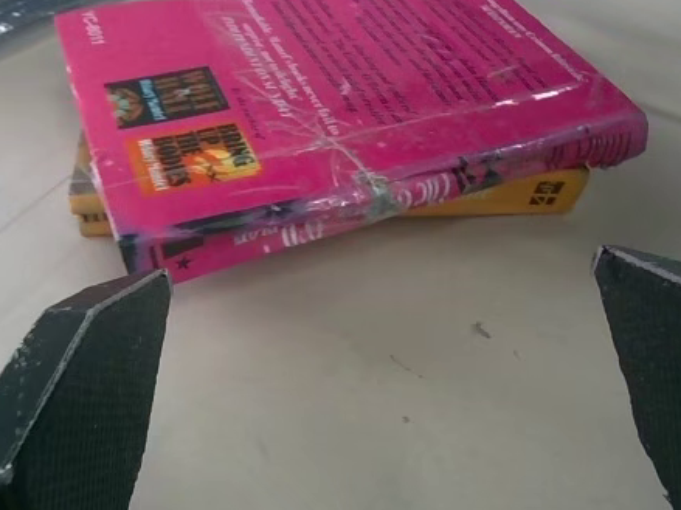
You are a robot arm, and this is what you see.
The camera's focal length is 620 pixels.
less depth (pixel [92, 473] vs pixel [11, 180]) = pixel [92, 473]
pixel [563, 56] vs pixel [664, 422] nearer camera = pixel [664, 422]
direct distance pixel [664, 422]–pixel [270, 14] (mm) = 262
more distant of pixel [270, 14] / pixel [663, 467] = pixel [270, 14]
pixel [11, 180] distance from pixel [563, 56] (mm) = 255
